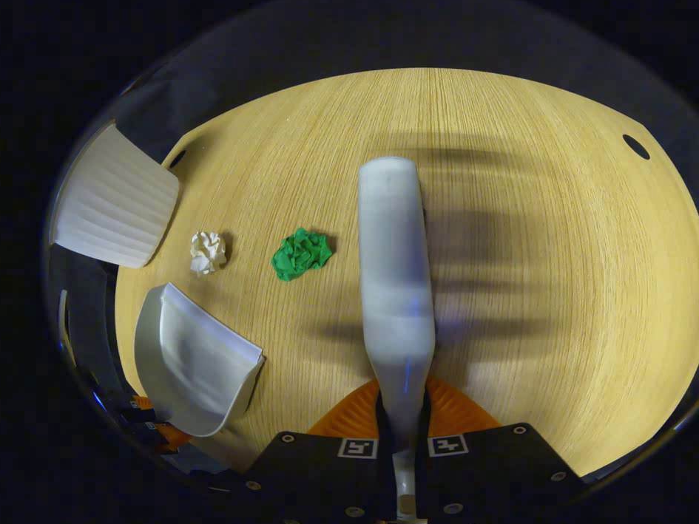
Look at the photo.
lens-to-point at <318, 246> distance ... 6.7 inches.
direct distance the point at <508, 417>–the point at <230, 230> ... 11.8 inches.
the point at <581, 274> distance from lens ... 4.2 inches.
